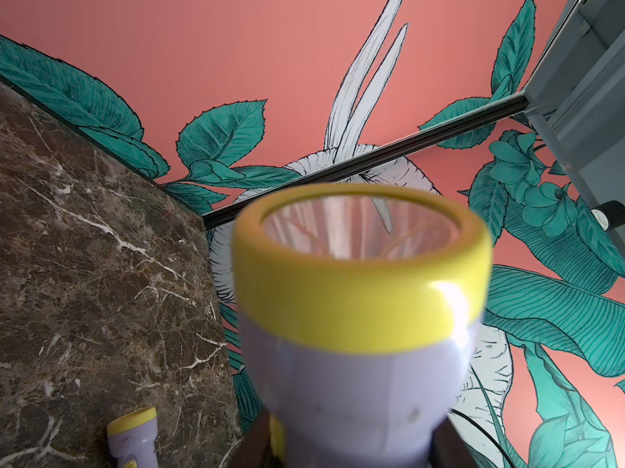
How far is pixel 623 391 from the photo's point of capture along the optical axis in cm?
57.8

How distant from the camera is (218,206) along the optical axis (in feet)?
2.819

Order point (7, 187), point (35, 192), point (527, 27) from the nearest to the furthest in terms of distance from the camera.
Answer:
point (7, 187), point (35, 192), point (527, 27)

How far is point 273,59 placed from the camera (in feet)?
1.699

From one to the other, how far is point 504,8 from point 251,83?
20.30 inches

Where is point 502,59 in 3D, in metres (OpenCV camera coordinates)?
(0.459, -0.396, 0.670)

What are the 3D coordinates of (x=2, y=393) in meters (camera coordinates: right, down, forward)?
(-0.257, 0.126, 0.296)

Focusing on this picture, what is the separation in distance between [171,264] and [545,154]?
0.952m

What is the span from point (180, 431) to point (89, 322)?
0.671 ft

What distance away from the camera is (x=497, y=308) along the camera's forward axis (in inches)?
26.74

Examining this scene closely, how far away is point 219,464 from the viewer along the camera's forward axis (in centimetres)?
54.2

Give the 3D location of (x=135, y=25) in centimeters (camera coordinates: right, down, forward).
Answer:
(-22.6, -25.4, 42.1)

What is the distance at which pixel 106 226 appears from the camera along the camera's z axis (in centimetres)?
48.0

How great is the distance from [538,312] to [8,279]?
0.890m

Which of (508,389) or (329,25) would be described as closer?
(329,25)

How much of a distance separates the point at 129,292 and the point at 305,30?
1.508ft

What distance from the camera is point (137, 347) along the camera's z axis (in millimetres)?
459

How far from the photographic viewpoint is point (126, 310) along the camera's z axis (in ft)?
1.514

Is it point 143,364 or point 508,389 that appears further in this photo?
point 508,389

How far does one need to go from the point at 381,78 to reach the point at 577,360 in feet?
2.379

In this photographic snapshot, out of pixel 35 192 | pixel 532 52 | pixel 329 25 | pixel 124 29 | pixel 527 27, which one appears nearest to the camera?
pixel 35 192

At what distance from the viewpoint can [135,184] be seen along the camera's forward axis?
58.2 centimetres

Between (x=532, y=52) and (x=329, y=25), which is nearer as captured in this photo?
(x=329, y=25)
